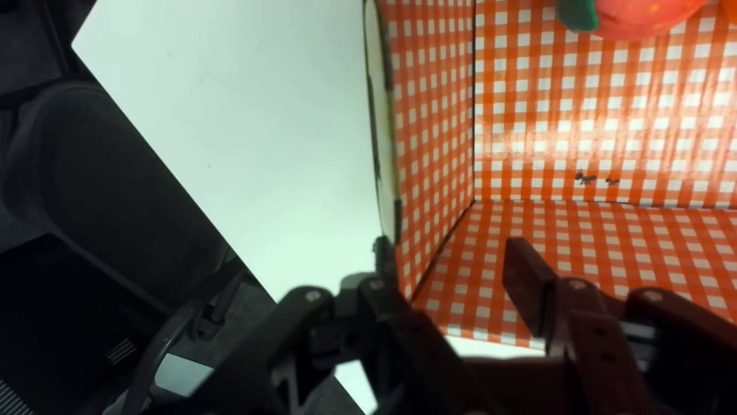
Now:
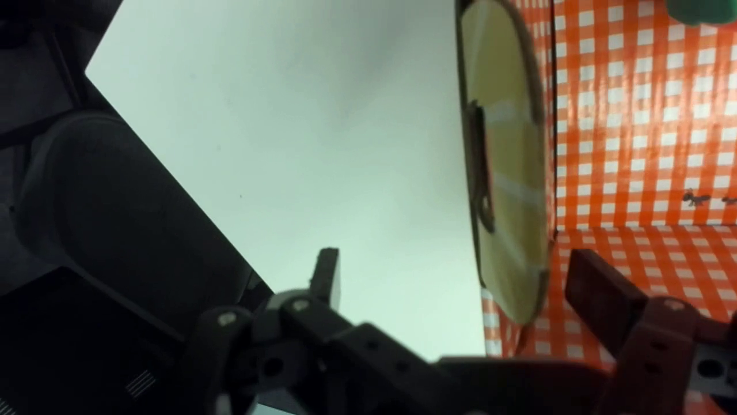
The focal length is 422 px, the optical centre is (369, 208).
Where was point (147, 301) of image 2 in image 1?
[129, 270]
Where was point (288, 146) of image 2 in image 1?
[248, 120]
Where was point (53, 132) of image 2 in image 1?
[40, 99]
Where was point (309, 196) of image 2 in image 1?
[265, 166]
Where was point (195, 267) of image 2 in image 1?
[177, 238]
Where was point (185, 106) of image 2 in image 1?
[158, 80]
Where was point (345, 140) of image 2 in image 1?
[296, 117]
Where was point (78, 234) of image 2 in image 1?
[63, 201]
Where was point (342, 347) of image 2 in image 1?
on the gripper
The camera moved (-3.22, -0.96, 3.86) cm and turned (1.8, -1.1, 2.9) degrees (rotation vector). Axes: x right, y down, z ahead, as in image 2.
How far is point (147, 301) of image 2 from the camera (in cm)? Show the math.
Match in image 1: (129, 270)
Lens distortion: small
Corrected for the turn = (129, 270) rotated by (-1.8, 1.1, -2.9) degrees = (142, 295)
Disparity in y = 295 - 301 = -6 px, too small to triangulate
Estimated depth: about 106.1 cm
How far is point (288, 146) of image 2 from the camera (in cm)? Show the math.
Match in image 1: (248, 120)
Lens distortion: small
Corrected for the turn = (248, 120) rotated by (-1.8, 1.1, -2.9) degrees = (253, 140)
Disparity in x = 253 - 288 = -35 px
Pixels from centre = 253 - 369 = -116 px
Depth = (focal length * move right - pixels from centre * move ahead) / disparity = (422 * (-3.22) - (-116) * 3.86) / (-35) = (-1358.84 - (-447.76)) / (-35) = -911.08 / (-35) = 26.0 cm
